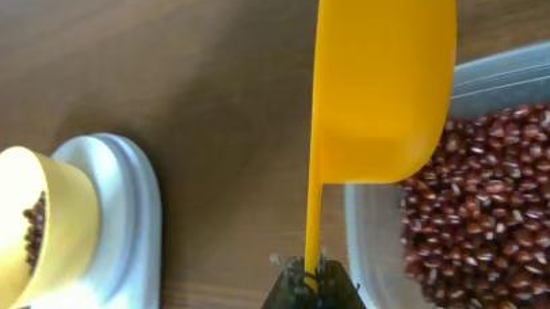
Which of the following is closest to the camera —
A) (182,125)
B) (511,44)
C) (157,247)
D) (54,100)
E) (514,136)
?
(514,136)

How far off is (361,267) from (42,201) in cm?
31.5

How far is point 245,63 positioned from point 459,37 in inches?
6.48

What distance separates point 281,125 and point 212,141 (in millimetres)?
67

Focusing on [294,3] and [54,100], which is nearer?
[294,3]

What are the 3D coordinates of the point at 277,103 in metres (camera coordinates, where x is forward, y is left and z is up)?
(0.321, -0.002, 0.037)

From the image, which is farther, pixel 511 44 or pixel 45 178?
pixel 45 178

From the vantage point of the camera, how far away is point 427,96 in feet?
0.313

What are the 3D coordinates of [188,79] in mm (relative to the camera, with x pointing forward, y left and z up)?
(383, 73, 65)

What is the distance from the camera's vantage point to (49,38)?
21.37 inches

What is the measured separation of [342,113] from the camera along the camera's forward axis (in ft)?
0.309

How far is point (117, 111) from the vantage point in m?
0.437

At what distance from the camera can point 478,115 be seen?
0.192 m

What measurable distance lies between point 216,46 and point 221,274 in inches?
7.10

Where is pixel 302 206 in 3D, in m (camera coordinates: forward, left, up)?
(0.295, -0.019, -0.034)

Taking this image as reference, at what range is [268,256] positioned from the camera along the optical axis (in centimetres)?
30.6

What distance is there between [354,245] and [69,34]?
1.503 ft

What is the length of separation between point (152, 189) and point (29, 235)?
12.1 cm

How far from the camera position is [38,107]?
20.87 inches

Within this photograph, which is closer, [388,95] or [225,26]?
[388,95]

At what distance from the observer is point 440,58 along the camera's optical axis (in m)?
0.095

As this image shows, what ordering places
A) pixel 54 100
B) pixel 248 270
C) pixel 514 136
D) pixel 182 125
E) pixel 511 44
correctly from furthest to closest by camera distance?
1. pixel 54 100
2. pixel 182 125
3. pixel 248 270
4. pixel 511 44
5. pixel 514 136

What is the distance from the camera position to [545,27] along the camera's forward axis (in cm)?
21.8
